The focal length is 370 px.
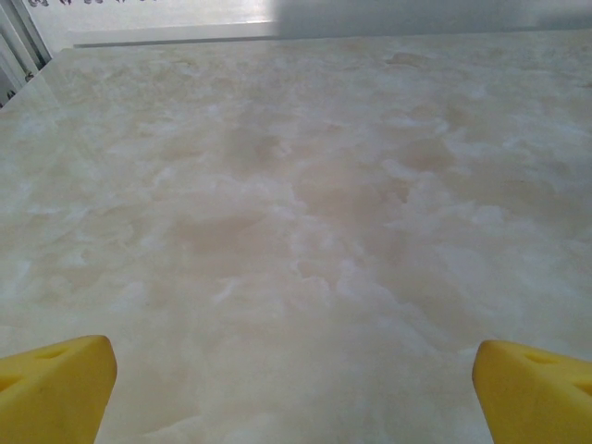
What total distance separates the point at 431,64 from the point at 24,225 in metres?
0.348

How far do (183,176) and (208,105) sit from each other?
8.9 centimetres

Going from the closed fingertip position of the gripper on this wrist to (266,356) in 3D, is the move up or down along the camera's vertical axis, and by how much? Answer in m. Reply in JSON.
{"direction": "down", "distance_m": 0.024}

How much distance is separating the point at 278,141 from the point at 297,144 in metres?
0.014

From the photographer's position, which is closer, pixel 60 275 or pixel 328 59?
pixel 60 275

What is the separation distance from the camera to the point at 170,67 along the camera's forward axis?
35.6cm

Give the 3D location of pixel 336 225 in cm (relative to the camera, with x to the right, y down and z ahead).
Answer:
(2.7, 0.0, 21.0)

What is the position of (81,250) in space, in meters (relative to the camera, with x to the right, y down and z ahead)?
(-0.119, 0.014, 0.207)

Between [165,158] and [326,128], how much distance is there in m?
0.120

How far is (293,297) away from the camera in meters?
0.180

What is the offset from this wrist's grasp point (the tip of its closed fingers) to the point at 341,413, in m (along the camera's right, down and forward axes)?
(0.020, 0.041, 0.051)

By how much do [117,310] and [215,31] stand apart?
343mm

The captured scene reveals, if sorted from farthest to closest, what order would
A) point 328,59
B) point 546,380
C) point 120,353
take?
point 328,59, point 120,353, point 546,380

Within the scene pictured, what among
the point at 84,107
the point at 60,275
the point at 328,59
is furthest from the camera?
the point at 328,59

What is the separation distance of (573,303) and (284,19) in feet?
1.225

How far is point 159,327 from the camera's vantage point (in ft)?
0.568

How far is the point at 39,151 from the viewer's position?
27.5cm

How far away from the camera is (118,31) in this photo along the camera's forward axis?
16.02 inches

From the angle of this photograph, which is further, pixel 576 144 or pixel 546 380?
pixel 576 144

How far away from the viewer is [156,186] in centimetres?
24.0

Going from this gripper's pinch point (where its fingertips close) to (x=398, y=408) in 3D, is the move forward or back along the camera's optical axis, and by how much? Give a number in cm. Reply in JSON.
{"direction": "forward", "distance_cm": 5.1}

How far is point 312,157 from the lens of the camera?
0.252 metres

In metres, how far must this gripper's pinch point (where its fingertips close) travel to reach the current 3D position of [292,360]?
0.070

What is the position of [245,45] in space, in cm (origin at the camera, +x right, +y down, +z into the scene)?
(-4.6, -18.8, 38.0)

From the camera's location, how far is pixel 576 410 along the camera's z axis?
62mm

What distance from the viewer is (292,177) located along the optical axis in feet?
0.785

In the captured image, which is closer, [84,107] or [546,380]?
[546,380]
